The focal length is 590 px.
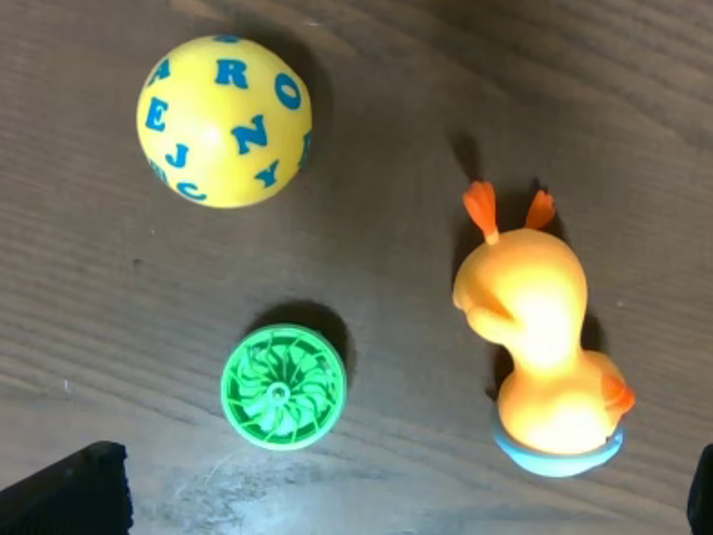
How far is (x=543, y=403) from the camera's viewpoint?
8.85 inches

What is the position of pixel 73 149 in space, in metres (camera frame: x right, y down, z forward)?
(-0.126, -0.053, 0.272)

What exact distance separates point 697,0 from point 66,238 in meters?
0.318

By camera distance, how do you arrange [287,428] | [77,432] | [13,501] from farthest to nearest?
[77,432] > [287,428] > [13,501]

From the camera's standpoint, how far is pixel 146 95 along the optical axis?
0.218 m

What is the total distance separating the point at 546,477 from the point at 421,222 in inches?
5.22

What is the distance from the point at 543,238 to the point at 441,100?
84 millimetres

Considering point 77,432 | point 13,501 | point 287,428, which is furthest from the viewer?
point 77,432

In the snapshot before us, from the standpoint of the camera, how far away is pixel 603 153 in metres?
0.272

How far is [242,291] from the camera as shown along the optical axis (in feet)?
0.886

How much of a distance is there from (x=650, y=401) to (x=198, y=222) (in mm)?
226

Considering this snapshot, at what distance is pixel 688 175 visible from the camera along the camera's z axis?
272 millimetres

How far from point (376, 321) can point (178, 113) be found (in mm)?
122

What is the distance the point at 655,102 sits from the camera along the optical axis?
0.273 meters

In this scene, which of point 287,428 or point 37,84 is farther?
point 37,84

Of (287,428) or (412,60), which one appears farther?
(412,60)

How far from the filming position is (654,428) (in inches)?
10.56

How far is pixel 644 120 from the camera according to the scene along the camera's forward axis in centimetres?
27.3

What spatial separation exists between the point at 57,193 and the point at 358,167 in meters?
0.134

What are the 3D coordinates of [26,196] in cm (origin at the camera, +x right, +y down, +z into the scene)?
(-14.6, -3.1, 27.1)

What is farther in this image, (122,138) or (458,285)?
(122,138)

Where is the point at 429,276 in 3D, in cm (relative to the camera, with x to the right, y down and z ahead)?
(3.4, 0.4, 27.0)

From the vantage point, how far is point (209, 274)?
0.270 m
